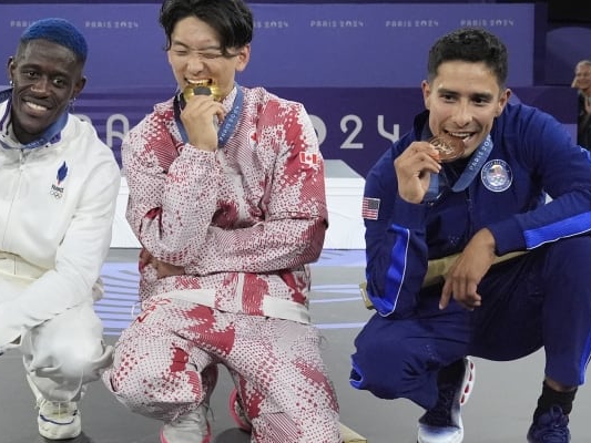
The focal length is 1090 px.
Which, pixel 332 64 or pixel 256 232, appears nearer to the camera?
pixel 256 232

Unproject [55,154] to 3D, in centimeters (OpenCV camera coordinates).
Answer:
(-58, -16, 264)

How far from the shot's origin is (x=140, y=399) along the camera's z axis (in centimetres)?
240

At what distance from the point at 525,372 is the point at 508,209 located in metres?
0.87

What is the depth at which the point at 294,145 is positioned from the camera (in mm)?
2643

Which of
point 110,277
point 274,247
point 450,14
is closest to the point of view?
point 274,247

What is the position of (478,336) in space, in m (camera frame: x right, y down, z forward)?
(0.43, 0.27, 2.59)

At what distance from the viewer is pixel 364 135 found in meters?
7.42

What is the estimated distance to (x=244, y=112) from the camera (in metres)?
2.67

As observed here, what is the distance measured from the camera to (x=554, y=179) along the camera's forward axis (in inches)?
98.7

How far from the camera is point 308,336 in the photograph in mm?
2602

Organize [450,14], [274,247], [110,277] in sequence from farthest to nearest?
[450,14] → [110,277] → [274,247]

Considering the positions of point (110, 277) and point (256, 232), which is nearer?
point (256, 232)

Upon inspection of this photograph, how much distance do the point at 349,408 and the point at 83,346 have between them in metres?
0.78

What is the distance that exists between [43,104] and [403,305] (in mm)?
969

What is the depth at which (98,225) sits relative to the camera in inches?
101

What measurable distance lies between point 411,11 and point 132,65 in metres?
2.16

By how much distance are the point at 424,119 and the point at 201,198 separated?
1.87 ft

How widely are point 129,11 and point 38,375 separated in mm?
5985

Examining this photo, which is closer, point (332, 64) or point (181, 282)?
point (181, 282)

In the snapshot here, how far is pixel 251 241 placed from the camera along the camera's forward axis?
2590 millimetres

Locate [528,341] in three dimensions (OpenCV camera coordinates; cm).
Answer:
(55, 28, 258)

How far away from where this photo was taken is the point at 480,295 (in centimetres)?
256
